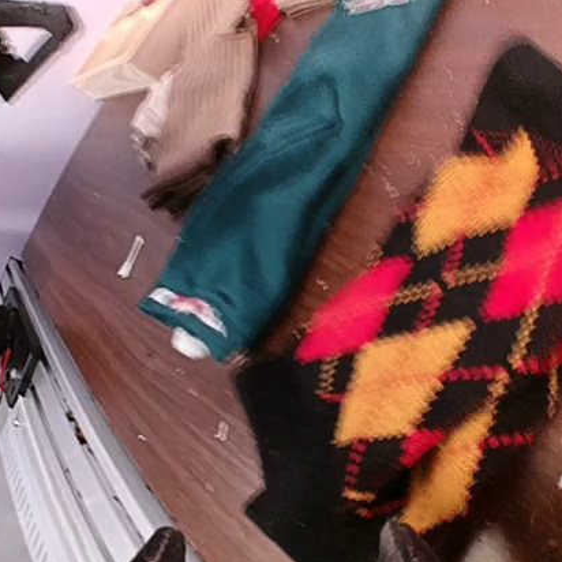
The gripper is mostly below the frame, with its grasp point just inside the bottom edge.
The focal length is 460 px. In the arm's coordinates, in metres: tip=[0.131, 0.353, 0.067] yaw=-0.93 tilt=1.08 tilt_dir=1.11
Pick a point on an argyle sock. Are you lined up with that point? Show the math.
Argyle sock: pixel (427, 373)
Where the gripper would land if lowered vertically: (382, 540)
Offset right in the picture ≈ 0.022 m
Offset up in the picture ≈ 0.046 m
Picture right, in the arm's axes = (cos(yaw), sin(yaw)) = (cos(-0.93), sin(-0.93)) = (0.598, -0.802)
Picture up, in the arm's axes = (-sin(yaw), cos(yaw)) = (0.802, 0.598)
Move = offset right · picture right + offset up · picture up = 0.022 · (0.598, -0.802) + 0.046 · (0.802, 0.598) = (0.050, 0.010) m
New position = tip + move = (0.131, 0.353) + (0.050, 0.010) = (0.181, 0.363) m
Length of the move = √(0.050² + 0.010²) = 0.051 m
Lined up (within 0.02 m)? 0.051 ≥ 0.02, so no
